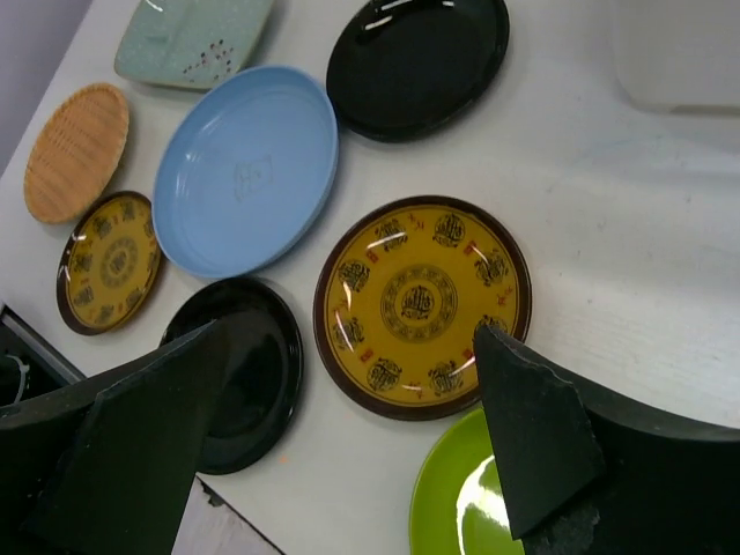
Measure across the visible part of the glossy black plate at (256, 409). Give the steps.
Real span ~ 14.3 cm
Opposite edges: (215, 283), (264, 453)
Apparent span = sqrt((264 - 215)**2 + (453 - 283)**2) = 177 px
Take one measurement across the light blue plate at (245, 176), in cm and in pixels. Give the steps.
Real span ~ 19.8 cm
Opposite edges: (195, 275), (297, 71)
Apparent span = sqrt((297 - 195)**2 + (275 - 71)**2) = 228 px
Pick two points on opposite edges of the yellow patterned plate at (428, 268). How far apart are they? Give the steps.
Real span ~ 15.1 cm
Opposite edges: (351, 397), (487, 215)
Apparent span = sqrt((487 - 351)**2 + (397 - 215)**2) = 227 px
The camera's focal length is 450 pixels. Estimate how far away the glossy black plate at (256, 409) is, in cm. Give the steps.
Depth = focal length * real span / apparent span = 450 * 14.3 / 177 = 36.4 cm
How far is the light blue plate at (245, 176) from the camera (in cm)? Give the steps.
Depth = focal length * real span / apparent span = 450 * 19.8 / 228 = 39.1 cm
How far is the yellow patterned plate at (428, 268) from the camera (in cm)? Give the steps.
Depth = focal length * real span / apparent span = 450 * 15.1 / 227 = 29.9 cm
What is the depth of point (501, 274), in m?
0.288
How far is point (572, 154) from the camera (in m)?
0.294
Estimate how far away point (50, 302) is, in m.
0.507
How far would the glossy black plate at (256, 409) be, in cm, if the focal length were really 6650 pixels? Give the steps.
Depth = focal length * real span / apparent span = 6650 * 14.3 / 177 = 537.3 cm
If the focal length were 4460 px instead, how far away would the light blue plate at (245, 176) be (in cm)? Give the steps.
Depth = focal length * real span / apparent span = 4460 * 19.8 / 228 = 387.3 cm
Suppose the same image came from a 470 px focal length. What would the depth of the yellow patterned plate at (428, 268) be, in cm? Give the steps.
Depth = focal length * real span / apparent span = 470 * 15.1 / 227 = 31.3 cm
